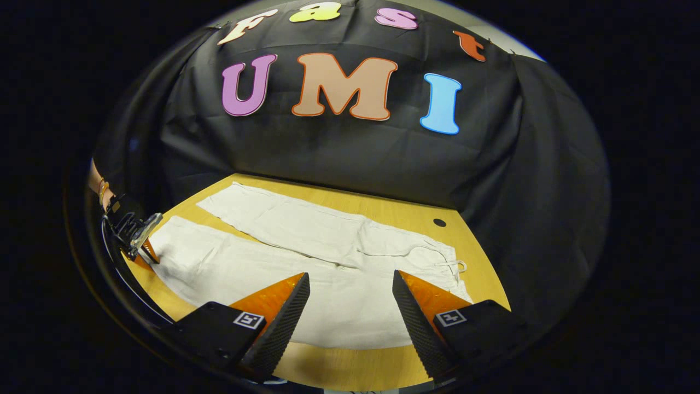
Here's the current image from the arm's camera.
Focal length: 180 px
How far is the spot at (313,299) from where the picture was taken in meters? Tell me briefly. The camera is separated from the spot at (313,299) by 0.258 metres.
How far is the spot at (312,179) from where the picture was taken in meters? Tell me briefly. The camera is separated from the spot at (312,179) by 0.642 metres.
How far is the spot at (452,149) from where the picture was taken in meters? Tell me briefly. The camera is separated from the spot at (452,149) by 0.498 metres.
